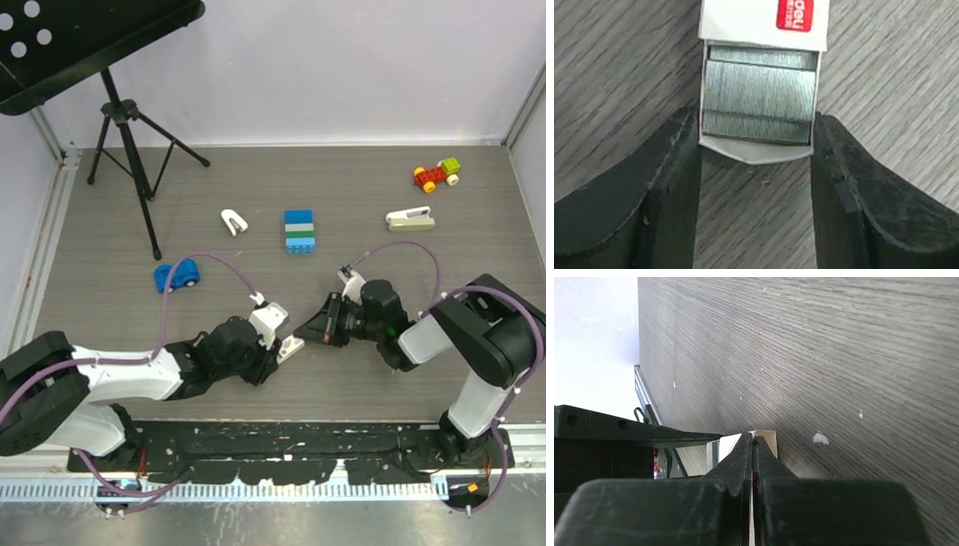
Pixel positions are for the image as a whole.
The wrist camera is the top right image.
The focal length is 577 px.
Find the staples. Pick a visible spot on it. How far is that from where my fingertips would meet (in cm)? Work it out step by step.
Where the fingertips would meet: at (750, 126), depth ~ 14.9 cm
Staples: at (759, 97), depth ~ 13.6 cm
Forward = object depth - fingertip depth = 13.6 - 14.9 = -1.3 cm
Right of the fingertips ~ 0.2 cm
Down from the fingertips ~ -0.8 cm
Distance = sqrt(forward**2 + right**2 + down**2) = sqrt((-1.3)**2 + 0.2**2 + (-0.8)**2) = 1.5 cm
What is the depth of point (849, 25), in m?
0.159
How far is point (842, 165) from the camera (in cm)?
10.4
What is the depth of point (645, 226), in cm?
8.5
